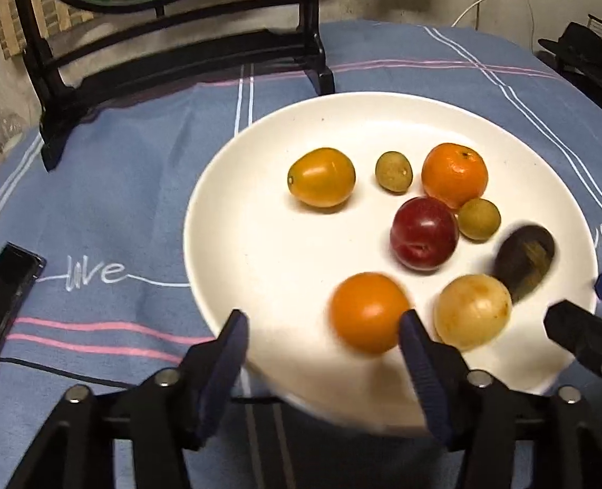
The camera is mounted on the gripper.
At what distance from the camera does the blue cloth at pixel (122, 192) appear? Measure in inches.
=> roughly 9.3 inches
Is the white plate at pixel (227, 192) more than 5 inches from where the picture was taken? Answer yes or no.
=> yes
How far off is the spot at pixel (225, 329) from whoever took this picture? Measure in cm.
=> roughly 10.3 centimetres
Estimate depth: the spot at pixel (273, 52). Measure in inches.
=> roughly 13.2 inches
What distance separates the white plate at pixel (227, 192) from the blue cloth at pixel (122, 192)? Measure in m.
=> roughly 0.108 metres
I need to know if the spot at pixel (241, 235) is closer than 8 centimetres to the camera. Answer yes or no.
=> no
